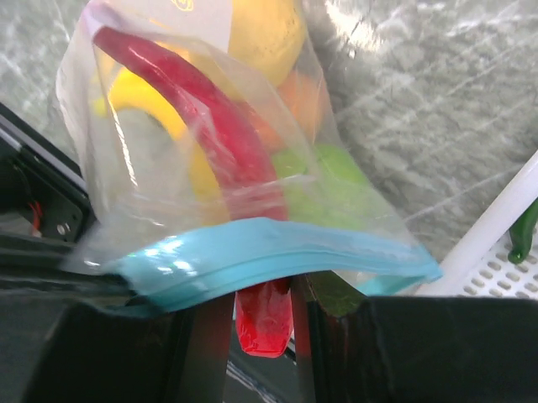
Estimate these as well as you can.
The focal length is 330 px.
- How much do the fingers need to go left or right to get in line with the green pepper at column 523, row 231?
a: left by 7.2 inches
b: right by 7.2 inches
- b: right by 7.2 inches
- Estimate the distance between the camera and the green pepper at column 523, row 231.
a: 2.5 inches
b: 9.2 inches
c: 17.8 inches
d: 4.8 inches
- b: 9.2 inches
